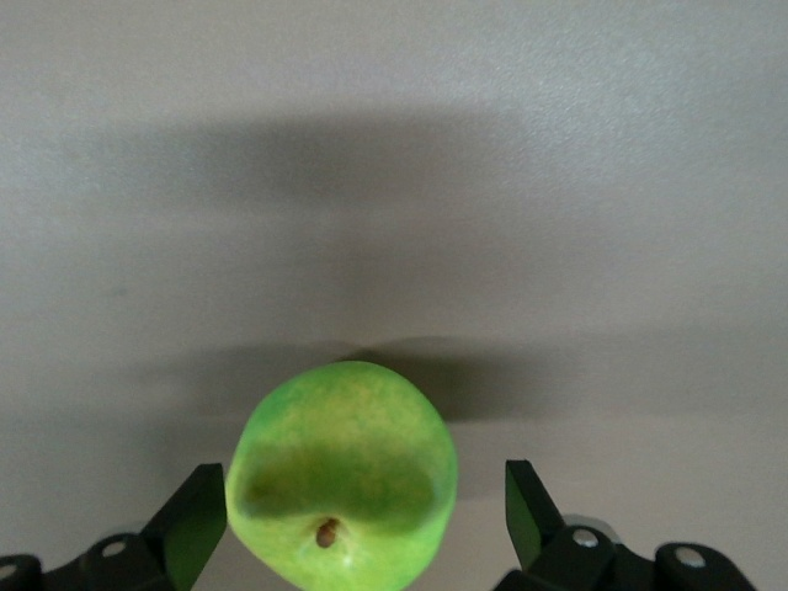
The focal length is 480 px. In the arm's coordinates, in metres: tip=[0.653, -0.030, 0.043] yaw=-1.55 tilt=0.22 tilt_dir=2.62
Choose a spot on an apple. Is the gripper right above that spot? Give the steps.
Apple: pixel (344, 479)
Where the gripper would land: (365, 470)
Gap right in the picture ≈ -0.003 m
Gap up in the picture ≈ 0.011 m
Picture right, in the arm's axes = (cos(yaw), sin(yaw)) = (cos(-1.55), sin(-1.55)) = (0.021, -1.000)
Picture up, in the arm's axes = (-sin(yaw), cos(yaw)) = (1.000, 0.021)
Move = gap right × picture right + gap up × picture up = -0.003 × (0.021, -1.000) + 0.011 × (1.000, 0.021) = (0.011, 0.003) m
New position = tip + move = (0.653, -0.030) + (0.011, 0.003) = (0.664, -0.027) m
Length of the move = √(0.011² + 0.003²) = 0.011 m
Lined up (within 0.02 m)? 0.011 < 0.02, so yes
